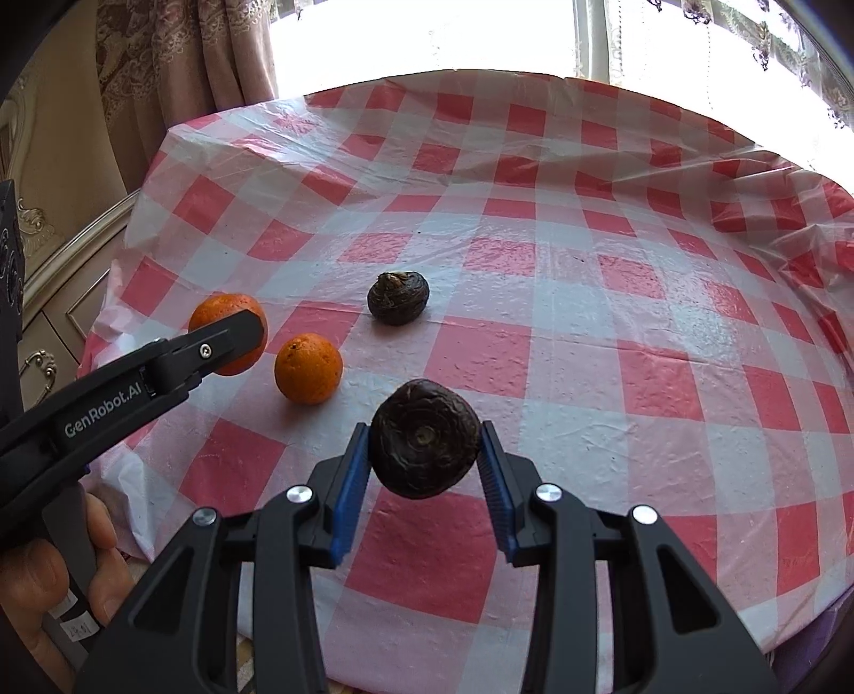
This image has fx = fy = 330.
Let me know whether the dark brown wrinkled fruit at [425, 432] exceeds 2 centimeters in width. (yes/no) -> Yes.
The small orange at [309, 364] — how wide is it in reality? (Unit: cm) Answer in a sentence. -> In reality, the small orange at [309, 364] is 3.6 centimeters wide.
How much is the distance from the small orange at [309, 364] to the red-and-white checked plastic cloth at [641, 288]? (Unit: cm) Answer in a sentence. -> The estimated distance from the red-and-white checked plastic cloth at [641, 288] to the small orange at [309, 364] is 24.5 centimeters.
In terms of distance to the camera, which is greater: the dark brown wrinkled fruit at [425, 432] or the red-and-white checked plastic cloth? Answer in a sentence. -> Looking at the dark brown wrinkled fruit at [425, 432] and the red-and-white checked plastic cloth, the one further back is the red-and-white checked plastic cloth.
